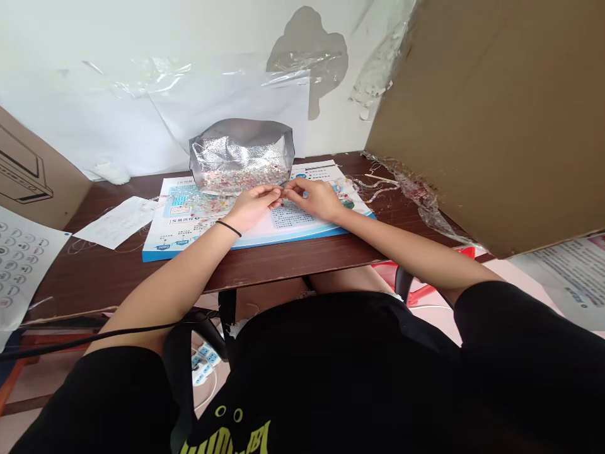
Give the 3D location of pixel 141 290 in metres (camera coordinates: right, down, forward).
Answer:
(-0.193, 0.102, 0.227)

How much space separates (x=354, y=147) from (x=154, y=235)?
54.6 cm

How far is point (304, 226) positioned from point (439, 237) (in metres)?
0.238

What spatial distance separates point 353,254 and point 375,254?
0.036 meters

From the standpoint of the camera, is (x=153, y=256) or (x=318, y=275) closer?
(x=153, y=256)

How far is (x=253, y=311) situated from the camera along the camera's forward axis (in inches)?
16.94

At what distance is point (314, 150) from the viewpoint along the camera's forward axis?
20.65 inches

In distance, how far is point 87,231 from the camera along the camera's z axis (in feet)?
1.159

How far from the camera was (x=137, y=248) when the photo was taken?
33.1cm

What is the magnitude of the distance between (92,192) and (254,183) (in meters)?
0.374

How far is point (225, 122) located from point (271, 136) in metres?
0.099

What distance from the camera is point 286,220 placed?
0.384 m

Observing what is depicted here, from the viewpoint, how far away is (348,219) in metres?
0.334

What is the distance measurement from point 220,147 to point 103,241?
0.325 m

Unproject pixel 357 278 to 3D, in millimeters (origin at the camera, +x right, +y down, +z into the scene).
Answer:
(125, 156, 472)

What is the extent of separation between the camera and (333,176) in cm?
47.9

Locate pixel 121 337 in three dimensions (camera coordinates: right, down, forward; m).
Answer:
(-0.185, 0.150, 0.191)

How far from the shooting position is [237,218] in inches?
12.21

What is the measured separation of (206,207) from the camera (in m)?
0.396
